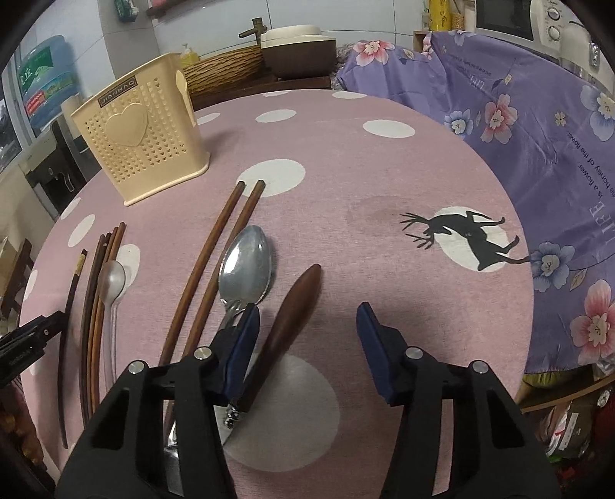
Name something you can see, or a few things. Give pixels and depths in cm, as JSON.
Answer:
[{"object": "wooden spoon", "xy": [292, 319], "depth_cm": 12.3}]

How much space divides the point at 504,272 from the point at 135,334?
0.272 m

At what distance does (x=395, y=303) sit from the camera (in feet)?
0.423

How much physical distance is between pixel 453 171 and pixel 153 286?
0.303m

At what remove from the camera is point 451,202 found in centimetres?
17.7

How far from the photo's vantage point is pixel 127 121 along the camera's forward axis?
6.73 inches

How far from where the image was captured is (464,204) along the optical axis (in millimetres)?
174

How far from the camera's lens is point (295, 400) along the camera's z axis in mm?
101

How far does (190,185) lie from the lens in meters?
0.245

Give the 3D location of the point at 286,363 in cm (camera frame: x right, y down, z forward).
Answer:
(-1.2, 6.2, 11.4)

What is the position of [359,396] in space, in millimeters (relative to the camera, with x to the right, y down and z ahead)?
(25, 74, 99)

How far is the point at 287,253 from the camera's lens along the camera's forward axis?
16.3cm

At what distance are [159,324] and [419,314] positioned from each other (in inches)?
6.66

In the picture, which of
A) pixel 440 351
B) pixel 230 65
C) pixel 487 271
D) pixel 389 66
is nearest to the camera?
pixel 440 351

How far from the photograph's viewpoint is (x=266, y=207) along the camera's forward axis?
198mm

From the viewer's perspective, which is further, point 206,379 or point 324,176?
point 324,176

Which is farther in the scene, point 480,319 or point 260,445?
point 480,319

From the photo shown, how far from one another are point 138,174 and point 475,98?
34.85 inches
